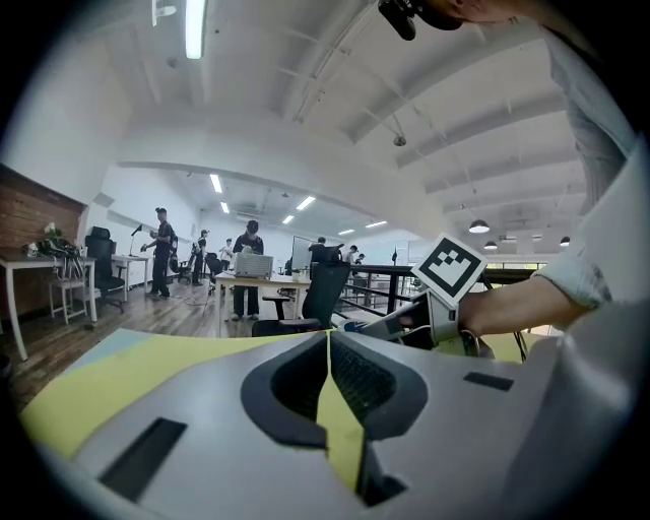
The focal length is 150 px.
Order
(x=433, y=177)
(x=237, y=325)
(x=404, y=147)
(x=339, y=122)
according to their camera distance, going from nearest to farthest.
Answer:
(x=237, y=325) < (x=339, y=122) < (x=404, y=147) < (x=433, y=177)

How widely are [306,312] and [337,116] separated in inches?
124.02

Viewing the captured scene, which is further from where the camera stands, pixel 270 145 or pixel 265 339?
pixel 270 145

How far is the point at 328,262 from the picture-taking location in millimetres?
1216

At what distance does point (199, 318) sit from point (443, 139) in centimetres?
542.3

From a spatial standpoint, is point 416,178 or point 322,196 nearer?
point 322,196

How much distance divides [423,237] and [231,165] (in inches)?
193.14

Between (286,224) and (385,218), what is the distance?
369.7 centimetres

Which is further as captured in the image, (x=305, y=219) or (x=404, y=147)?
(x=305, y=219)

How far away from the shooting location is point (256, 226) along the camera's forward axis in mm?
2160

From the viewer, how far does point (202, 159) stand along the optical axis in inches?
60.86

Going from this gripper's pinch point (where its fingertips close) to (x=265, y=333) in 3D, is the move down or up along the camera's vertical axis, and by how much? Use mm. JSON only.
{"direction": "down", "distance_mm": 488}

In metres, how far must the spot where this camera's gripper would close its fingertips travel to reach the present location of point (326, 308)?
0.973

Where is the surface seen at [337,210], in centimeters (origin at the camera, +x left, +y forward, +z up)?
(-41.4, 512.4, 163.9)

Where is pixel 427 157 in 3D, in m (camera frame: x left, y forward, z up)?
(-2.367, 2.816, 2.350)

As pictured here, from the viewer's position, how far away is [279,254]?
5.754 meters

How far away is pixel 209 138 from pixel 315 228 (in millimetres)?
3989

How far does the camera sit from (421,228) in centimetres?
383.7

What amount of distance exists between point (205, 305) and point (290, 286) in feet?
6.905

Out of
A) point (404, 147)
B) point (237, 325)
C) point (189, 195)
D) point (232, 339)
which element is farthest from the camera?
point (189, 195)

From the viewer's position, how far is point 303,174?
2241 millimetres

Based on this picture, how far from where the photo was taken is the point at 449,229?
488.9 centimetres

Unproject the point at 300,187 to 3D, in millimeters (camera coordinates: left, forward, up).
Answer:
(393, 2220, 1095)

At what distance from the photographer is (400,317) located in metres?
0.169

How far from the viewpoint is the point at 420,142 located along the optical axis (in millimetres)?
2470

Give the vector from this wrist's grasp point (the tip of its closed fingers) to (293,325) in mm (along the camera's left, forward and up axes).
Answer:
(180, 651, -302)

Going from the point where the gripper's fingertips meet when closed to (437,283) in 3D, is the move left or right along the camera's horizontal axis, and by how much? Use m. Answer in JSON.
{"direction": "right", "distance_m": 0.115}
